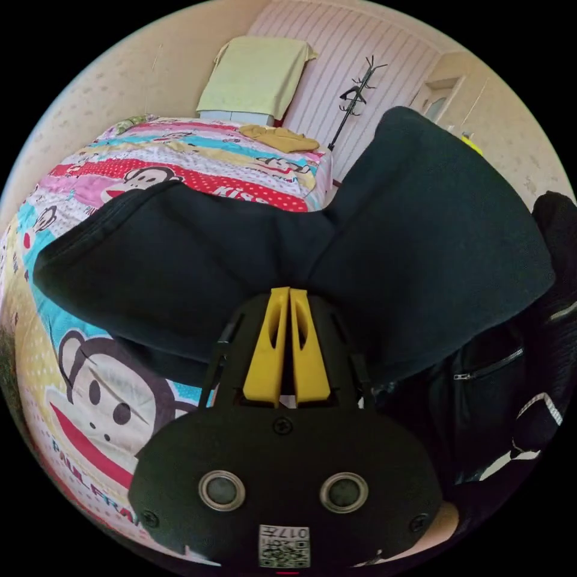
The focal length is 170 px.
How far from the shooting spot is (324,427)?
4.5 centimetres

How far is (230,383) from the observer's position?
0.206ft

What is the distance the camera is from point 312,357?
0.076 metres

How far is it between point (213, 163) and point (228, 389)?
56.5 cm

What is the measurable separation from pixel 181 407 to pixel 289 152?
0.895 meters

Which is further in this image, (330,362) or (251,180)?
(251,180)

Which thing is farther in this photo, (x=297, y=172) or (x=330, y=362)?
(x=297, y=172)

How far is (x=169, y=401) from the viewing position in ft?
0.381

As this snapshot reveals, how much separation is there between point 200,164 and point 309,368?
56.9cm

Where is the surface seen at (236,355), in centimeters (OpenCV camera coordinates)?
(-2.5, 2.9, 7.4)

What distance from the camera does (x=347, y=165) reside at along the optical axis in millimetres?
2082

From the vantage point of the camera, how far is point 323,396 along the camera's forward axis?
0.198 feet

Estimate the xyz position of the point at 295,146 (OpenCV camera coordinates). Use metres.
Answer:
(0.023, -0.704, 0.628)

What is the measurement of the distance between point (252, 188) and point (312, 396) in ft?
1.312

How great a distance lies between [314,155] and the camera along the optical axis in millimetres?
643

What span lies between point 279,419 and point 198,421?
1.14 inches

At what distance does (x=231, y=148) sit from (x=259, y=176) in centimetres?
33.0

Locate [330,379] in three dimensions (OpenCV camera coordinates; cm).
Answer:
(1.7, 3.6, 6.6)

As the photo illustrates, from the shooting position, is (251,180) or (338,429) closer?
(338,429)

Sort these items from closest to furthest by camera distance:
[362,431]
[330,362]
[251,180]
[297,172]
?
1. [362,431]
2. [330,362]
3. [251,180]
4. [297,172]

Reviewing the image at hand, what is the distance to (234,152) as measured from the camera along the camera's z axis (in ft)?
1.562

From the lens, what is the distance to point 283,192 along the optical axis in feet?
1.171

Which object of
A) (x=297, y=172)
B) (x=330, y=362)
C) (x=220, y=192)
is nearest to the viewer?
(x=330, y=362)
